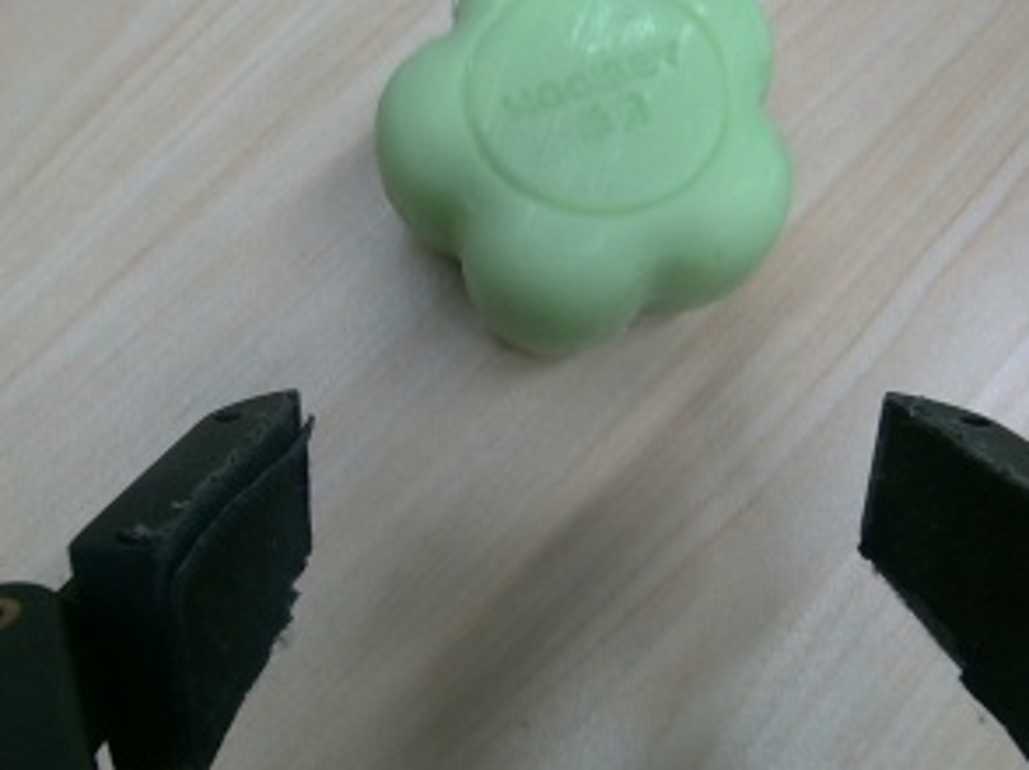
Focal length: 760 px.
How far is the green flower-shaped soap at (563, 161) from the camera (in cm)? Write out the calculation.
True size ~ 6.0 cm
Edges: (379, 161), (785, 161)
Size in pixels = 785 - 379 = 406 px
Distance = focal length * true size / size in pixels = 760 * 6.0 / 406 = 11.2 cm
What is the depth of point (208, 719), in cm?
6.9
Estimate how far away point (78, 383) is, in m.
0.14
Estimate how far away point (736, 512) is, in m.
0.14
